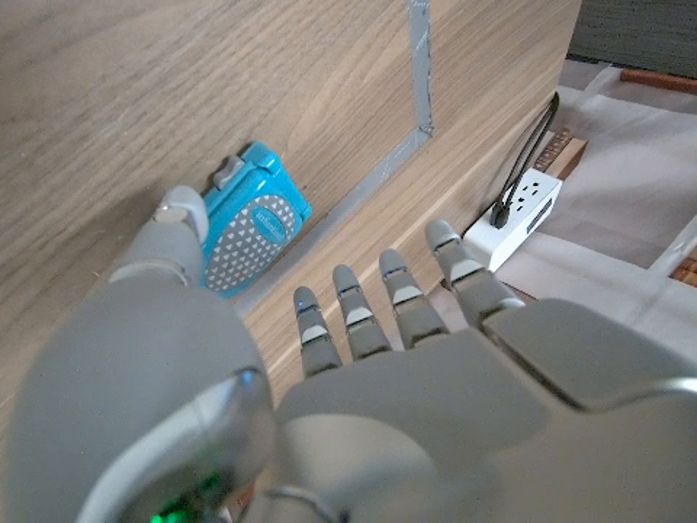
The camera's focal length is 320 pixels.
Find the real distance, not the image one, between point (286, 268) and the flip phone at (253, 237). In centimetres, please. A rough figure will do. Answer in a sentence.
The distance separating point (286, 268) and the flip phone at (253, 237) is roughly 8 cm.
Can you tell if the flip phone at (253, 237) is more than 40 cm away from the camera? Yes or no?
no
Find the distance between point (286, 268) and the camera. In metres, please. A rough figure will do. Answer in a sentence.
Along the camera's viewing axis, point (286, 268) is 0.25 m out.
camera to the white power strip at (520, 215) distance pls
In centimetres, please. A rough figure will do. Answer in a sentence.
The distance between the lens and the white power strip at (520, 215) is 46 cm.
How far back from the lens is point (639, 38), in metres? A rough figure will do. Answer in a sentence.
The distance between the lens and point (639, 38) is 1.06 m.
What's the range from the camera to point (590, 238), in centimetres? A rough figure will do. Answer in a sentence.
From the lens, point (590, 238) is about 49 cm away.
